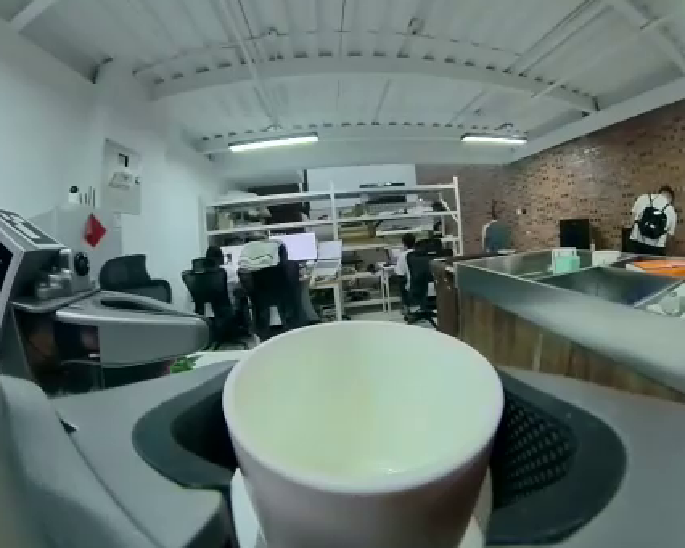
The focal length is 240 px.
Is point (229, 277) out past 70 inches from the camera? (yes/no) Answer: yes
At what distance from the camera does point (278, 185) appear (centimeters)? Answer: roughly 493.7 centimeters
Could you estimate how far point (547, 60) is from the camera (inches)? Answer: roughly 55.0 inches
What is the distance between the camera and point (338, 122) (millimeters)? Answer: roughly 3138 millimeters
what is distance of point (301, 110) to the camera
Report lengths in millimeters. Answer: roughly 2720 millimeters
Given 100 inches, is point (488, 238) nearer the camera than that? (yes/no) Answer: no
